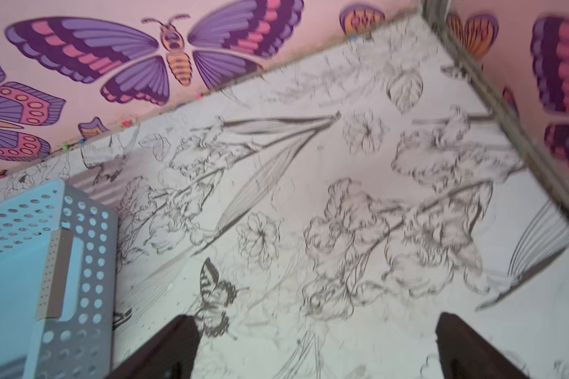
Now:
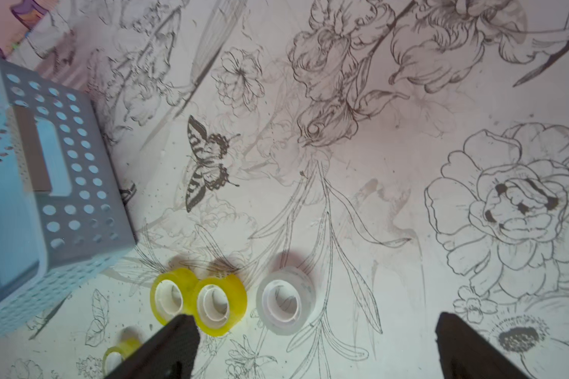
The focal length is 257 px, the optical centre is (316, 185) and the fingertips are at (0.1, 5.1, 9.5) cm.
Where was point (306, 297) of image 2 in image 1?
out of view
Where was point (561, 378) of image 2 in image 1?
out of view
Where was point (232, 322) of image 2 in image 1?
out of view
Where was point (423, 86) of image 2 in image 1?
[408, 289]
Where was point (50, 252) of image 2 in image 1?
out of view
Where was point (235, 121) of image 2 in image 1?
[247, 274]
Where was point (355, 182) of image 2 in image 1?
[346, 364]
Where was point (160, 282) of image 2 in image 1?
out of view
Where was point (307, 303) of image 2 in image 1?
out of view
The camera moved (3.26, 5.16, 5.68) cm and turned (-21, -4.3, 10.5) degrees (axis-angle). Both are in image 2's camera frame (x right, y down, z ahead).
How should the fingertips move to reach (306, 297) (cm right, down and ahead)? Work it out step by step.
Same point in image 1: out of view, so can't triangulate
Depth ≈ 21.2 cm
Right of the camera ≈ -0.8 cm
Down from the camera ≈ 8.6 cm
From the fingertips = (right, down, depth) - fingertips = (-0.8, 8.6, 21.2) - (0.1, 5.1, 9.5) = (-0.9, 3.5, 11.7) cm
Is that point where the fingertips would close? no
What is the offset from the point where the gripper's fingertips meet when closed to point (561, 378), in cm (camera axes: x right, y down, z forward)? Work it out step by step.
Same point in image 1: out of view, so can't triangulate
Depth ≈ 16.2 cm
Right of the camera ≈ 15.6 cm
Down from the camera ≈ 11.4 cm
From the fingertips = (right, down, depth) - fingertips = (15.6, 11.4, 16.2) - (0.1, 5.1, 9.5) = (15.5, 6.3, 6.7) cm
Is that point where the fingertips would close? no
